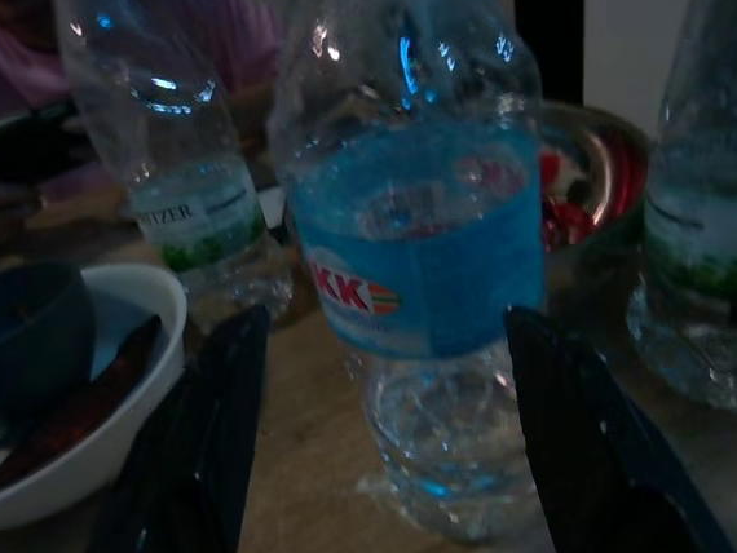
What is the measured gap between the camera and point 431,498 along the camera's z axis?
0.627 ft

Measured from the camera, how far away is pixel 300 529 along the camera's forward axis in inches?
8.22

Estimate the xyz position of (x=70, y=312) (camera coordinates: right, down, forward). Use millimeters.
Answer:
(-159, 19, 280)

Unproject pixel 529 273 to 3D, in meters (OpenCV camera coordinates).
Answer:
(0.040, -0.001, 0.133)

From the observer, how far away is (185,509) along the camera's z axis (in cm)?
6.7

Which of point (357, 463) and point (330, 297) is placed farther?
point (357, 463)

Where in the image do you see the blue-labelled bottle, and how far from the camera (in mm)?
[416,252], 119 mm

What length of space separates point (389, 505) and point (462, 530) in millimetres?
29

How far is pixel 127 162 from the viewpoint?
0.26 m

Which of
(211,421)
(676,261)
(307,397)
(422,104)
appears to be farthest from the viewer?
(307,397)

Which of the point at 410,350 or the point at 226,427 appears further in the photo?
the point at 410,350

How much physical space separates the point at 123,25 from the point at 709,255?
0.26m

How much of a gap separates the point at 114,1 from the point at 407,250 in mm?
207

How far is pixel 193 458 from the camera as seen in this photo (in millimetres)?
67

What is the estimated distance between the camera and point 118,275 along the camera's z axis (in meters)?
0.31

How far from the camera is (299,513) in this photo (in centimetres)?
21.4

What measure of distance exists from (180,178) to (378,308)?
0.593 ft

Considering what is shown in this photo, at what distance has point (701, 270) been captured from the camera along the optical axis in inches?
7.12
